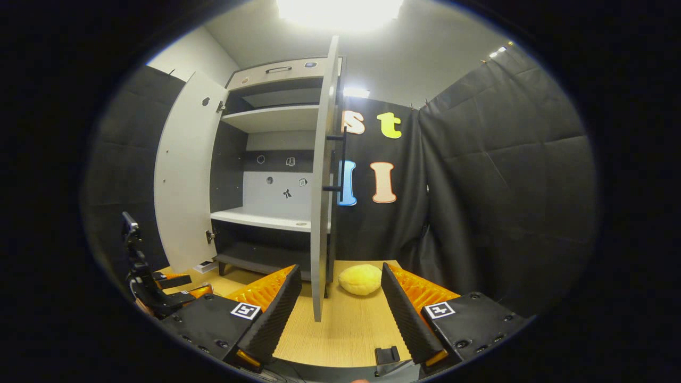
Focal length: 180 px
[INFO] point 375,219 camera distance: 40.7 in
[INFO] point 224,244 camera depth: 25.6 in
[INFO] closer: point 286,136 or point 396,93: point 286,136
[INFO] foreground pick, point 397,103 vs point 229,91: point 229,91
